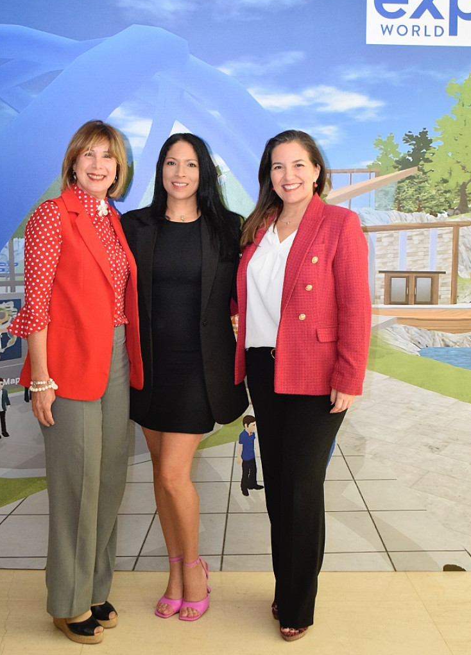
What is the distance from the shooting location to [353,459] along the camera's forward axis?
113 inches

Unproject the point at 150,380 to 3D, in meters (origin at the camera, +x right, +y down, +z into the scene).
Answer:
(-0.30, 0.19, 2.05)

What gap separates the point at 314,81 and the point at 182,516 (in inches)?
80.1

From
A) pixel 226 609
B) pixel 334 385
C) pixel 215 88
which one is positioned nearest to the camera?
pixel 334 385

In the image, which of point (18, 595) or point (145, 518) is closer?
point (18, 595)

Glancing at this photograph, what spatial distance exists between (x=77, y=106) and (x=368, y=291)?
5.30 feet

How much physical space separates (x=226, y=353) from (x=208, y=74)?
1.45 meters

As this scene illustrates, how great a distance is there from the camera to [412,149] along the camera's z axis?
278cm

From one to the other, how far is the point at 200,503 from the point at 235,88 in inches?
78.8

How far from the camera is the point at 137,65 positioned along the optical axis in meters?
2.67

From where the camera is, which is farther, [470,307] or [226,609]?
[470,307]

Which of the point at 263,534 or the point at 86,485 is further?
the point at 263,534

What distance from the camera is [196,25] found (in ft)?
8.84

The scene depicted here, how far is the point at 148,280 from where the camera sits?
6.52 feet

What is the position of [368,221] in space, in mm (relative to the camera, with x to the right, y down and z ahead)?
(646, -514, 2804)

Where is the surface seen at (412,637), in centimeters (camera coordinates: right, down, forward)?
(63, 111, 210)

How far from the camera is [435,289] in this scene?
9.45 feet

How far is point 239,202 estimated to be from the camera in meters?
2.84

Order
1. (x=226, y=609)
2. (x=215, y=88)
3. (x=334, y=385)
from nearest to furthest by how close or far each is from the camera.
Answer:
1. (x=334, y=385)
2. (x=226, y=609)
3. (x=215, y=88)

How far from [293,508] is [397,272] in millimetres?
1398

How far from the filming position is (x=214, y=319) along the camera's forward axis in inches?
79.6

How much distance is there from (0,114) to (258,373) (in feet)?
5.80

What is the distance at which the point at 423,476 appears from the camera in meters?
2.79
